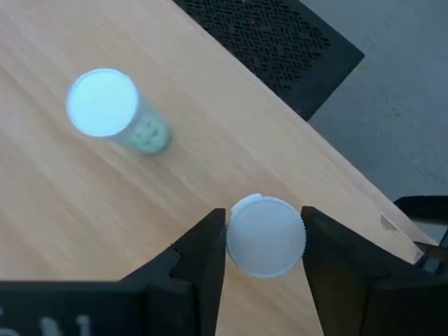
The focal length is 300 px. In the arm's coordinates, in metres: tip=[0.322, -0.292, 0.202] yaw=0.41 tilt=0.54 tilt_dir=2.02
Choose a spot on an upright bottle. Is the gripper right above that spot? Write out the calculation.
Upright bottle: at (267, 236)
Going straight down, the gripper lands at: (263, 220)
Offset right in the picture ~ 0.001 m
Offset up in the picture ~ -0.006 m
Picture right, in the arm's axes = (cos(yaw), sin(yaw)) = (cos(0.41), sin(0.41)) = (0.917, 0.399)
Picture up, in the arm's axes = (-sin(yaw), cos(yaw)) = (-0.399, 0.917)
Move = offset right * picture right + offset up * picture up = 0.001 * (0.917, 0.399) + (-0.006) * (-0.399, 0.917) = (0.003, -0.005) m
Target = tip + move = (0.322, -0.292) + (0.003, -0.005) = (0.325, -0.297) m
Distance to move = sqrt(0.003**2 + (-0.005)**2) = 0.006 m
Lined up (within 0.02 m)? 0.006 < 0.02, so yes
